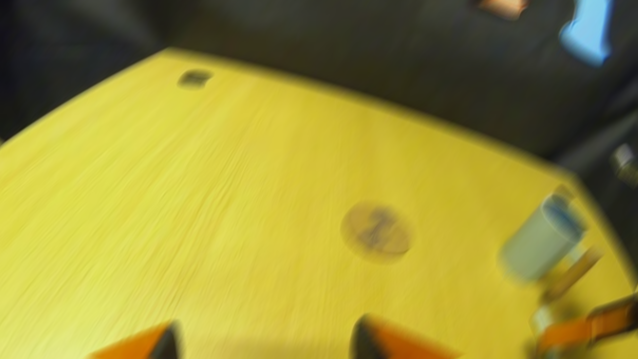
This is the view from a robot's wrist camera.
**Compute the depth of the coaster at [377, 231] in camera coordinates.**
Roughly 0.361 metres.

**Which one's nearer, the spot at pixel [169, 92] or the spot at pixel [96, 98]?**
The spot at pixel [96, 98].

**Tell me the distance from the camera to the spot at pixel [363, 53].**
Roughly 0.637 metres.

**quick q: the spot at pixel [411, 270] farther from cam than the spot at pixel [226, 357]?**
Yes.

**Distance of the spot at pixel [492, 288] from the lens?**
Roughly 0.341 metres.

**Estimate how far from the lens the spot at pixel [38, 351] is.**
Roughly 0.144 metres.

